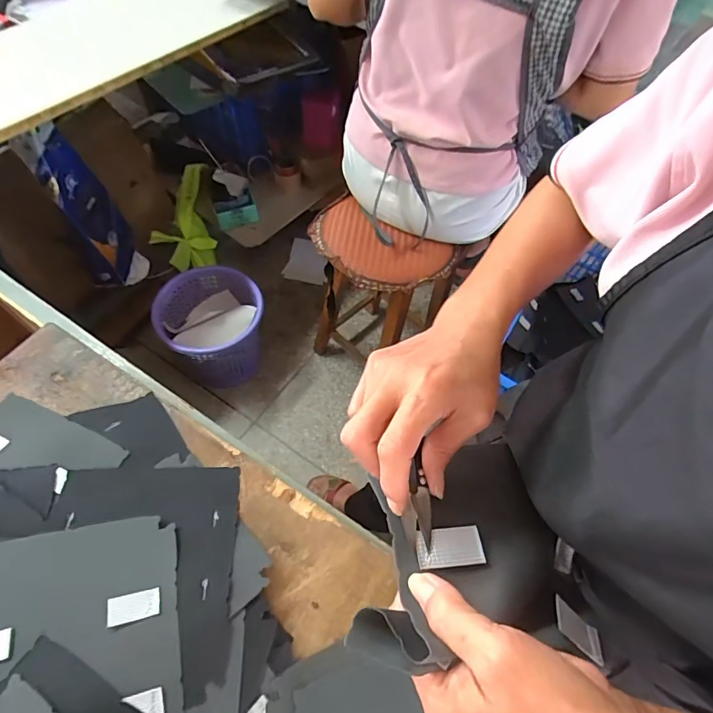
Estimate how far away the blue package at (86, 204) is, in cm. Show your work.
Edge pixels: (46, 140), (128, 276)
True size ≈ 42.8 cm
Size in pixels = √((128 - 46)² + (276 - 140)²) = 159 px
Focal length ≈ 430 px
Distance from the camera = focal length · true size / size in pixels = 430 · 42.8 / 159 = 115.7 cm
